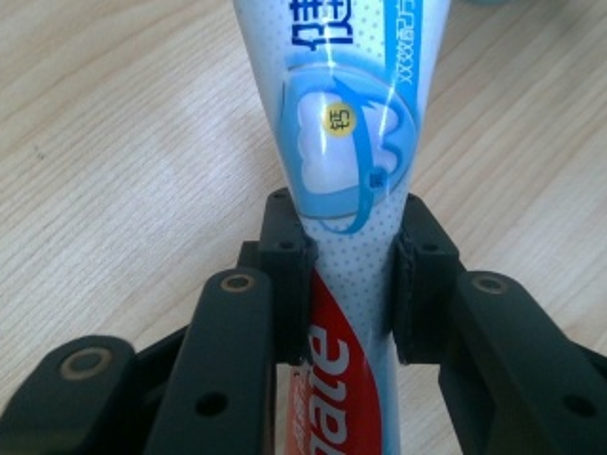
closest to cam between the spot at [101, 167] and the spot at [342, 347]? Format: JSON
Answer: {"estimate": "spot at [342, 347]"}
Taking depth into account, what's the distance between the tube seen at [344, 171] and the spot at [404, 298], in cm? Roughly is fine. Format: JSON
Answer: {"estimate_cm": 3}
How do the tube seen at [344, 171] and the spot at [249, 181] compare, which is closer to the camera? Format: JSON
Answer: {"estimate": "tube seen at [344, 171]"}
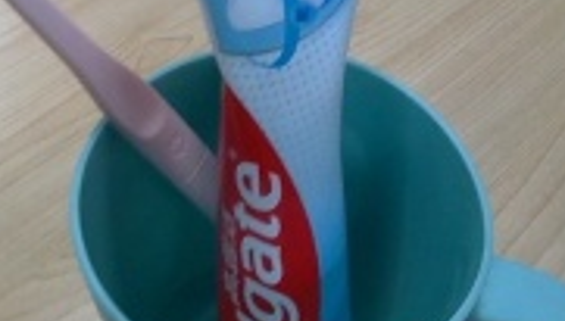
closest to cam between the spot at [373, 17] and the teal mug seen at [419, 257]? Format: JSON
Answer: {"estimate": "teal mug seen at [419, 257]"}
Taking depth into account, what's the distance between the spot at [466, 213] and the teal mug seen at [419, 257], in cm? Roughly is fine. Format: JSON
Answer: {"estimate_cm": 3}
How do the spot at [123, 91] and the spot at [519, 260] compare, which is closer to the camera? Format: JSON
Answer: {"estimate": "spot at [123, 91]"}
